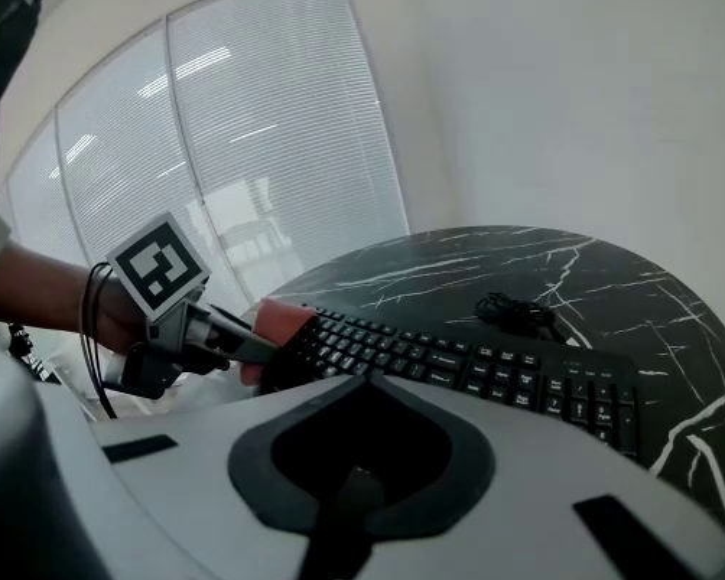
- camera range gap the spot at column 410, row 173 over the spot at column 452, row 273 (centimetres): 74
- proximity winner the spot at column 347, row 325 vs the spot at column 227, row 351: spot at column 227, row 351
- depth of the spot at column 552, row 207 (centimetres): 58
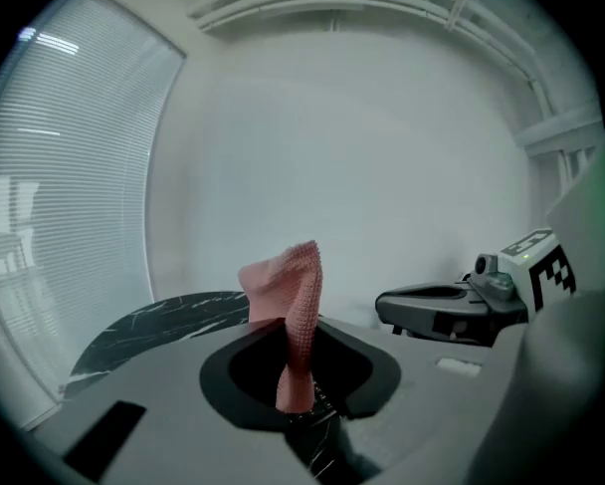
- depth of the spot at column 375, row 135 (centimetres): 68
